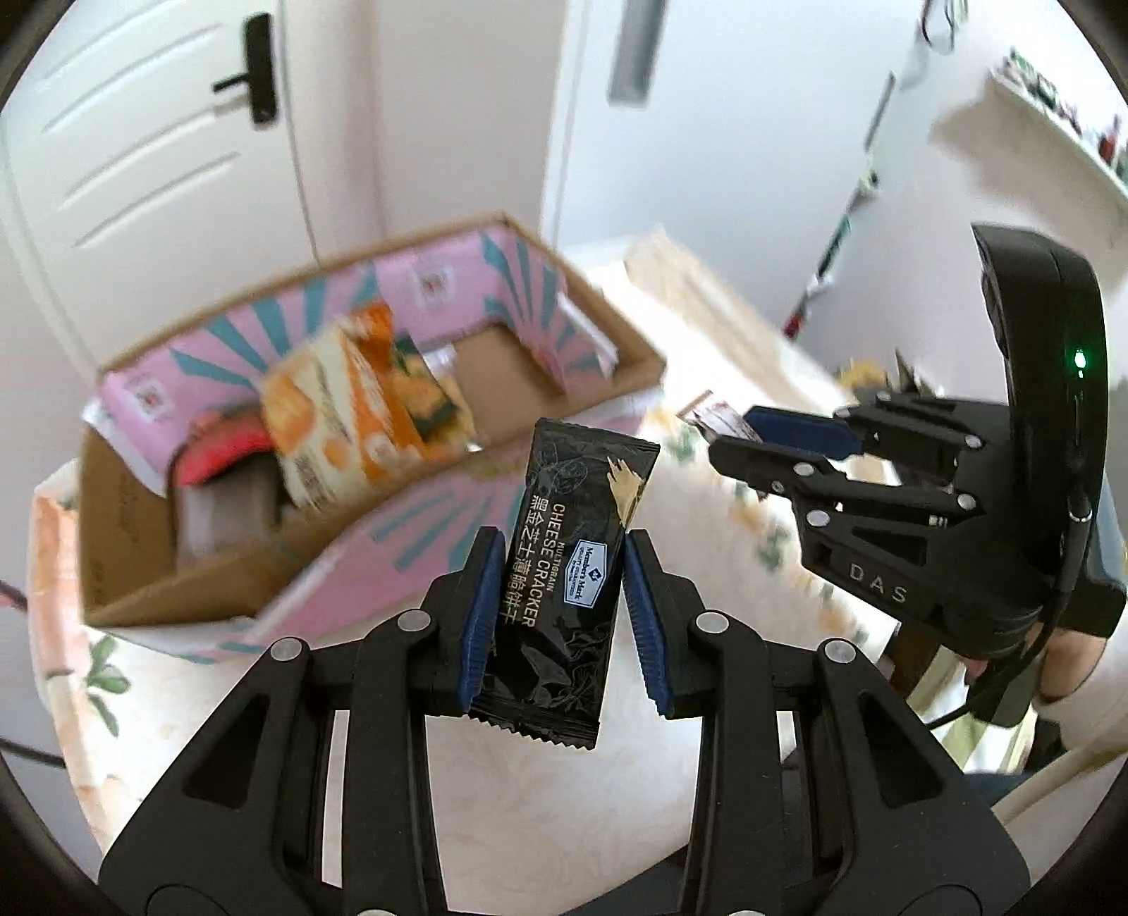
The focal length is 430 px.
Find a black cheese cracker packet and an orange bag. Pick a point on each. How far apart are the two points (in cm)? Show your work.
Black cheese cracker packet: pixel (572, 557), depth ≈ 11.5 cm
Orange bag: pixel (339, 416), depth ≈ 18.0 cm
Gap across the image ≈ 11.3 cm
Depth gap = 18.0 − 11.5 = 6.5 cm
Total distance = √(gap across the image² + depth gap²) = √(11.3² + 6.5²) = 13.0 cm
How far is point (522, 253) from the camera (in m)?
0.272
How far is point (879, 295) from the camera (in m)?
1.007
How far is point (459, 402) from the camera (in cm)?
26.9
